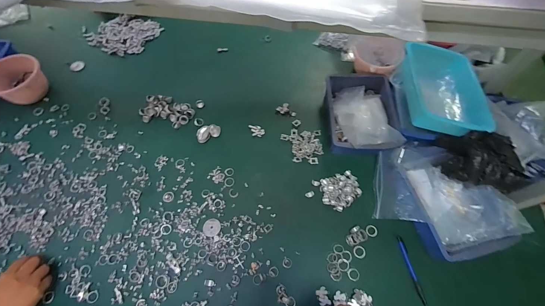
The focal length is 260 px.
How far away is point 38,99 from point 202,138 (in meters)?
0.52

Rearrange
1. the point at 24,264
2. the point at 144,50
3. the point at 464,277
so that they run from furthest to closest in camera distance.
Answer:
the point at 144,50 → the point at 464,277 → the point at 24,264

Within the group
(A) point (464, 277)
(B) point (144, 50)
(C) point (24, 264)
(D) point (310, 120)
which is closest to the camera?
(C) point (24, 264)

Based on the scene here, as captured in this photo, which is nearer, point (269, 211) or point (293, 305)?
point (293, 305)

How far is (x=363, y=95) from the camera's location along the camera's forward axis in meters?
0.73

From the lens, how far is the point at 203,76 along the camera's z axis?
829 mm

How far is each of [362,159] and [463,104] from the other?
0.999 ft

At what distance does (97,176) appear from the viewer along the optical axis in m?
0.67

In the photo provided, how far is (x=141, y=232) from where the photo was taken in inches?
24.03

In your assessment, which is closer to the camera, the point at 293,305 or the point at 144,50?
the point at 293,305

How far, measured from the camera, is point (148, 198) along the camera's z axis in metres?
0.65

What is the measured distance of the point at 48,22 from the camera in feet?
3.03

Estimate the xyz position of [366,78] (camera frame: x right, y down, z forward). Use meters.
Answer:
(0.274, -0.217, 0.747)

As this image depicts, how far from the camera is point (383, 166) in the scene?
655mm

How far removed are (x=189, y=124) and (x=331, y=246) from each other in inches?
19.90

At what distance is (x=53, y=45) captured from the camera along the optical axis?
88.5cm

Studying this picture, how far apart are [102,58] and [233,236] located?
750 mm

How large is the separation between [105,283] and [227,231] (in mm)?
279

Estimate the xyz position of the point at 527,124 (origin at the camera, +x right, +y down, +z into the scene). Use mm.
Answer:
(640, -72, 643)

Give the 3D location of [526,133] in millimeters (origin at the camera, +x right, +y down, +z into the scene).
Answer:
(614, -47, 621)

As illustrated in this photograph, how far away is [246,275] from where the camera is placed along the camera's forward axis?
56.8 centimetres

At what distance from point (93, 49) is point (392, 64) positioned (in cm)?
97.0
